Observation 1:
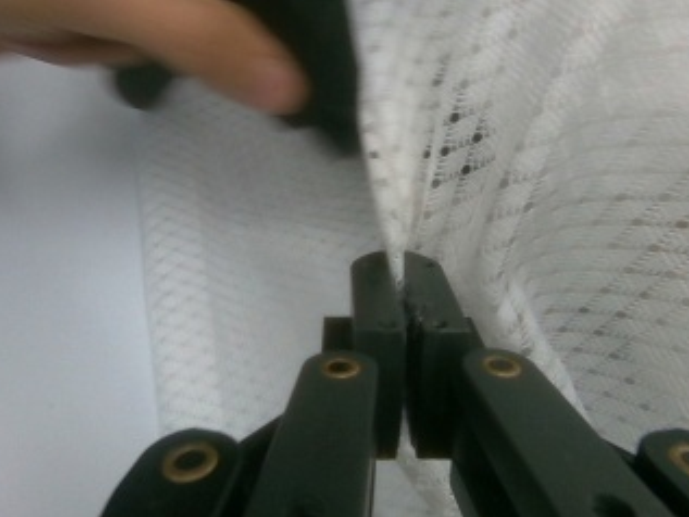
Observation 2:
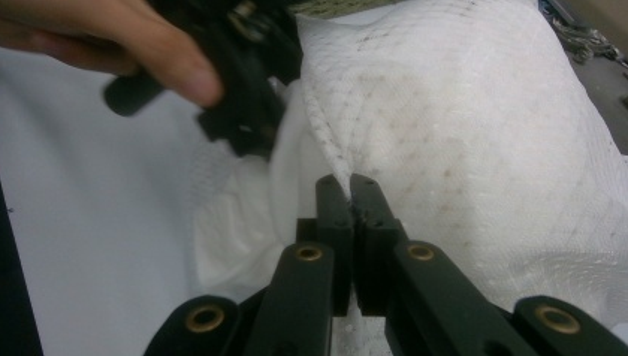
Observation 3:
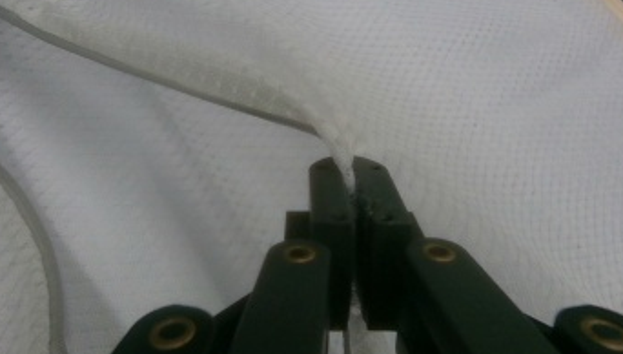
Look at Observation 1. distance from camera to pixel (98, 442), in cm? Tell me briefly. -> The camera is 16.2 centimeters from pixel (98, 442).
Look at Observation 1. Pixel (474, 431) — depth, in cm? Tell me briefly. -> The depth is 6.5 centimeters.
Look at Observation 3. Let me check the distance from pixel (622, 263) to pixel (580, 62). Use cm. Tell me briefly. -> It's about 14.4 centimeters.
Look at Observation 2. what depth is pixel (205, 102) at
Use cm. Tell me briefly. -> I'd estimate 15.3 centimeters.
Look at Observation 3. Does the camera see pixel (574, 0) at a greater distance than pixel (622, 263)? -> Yes
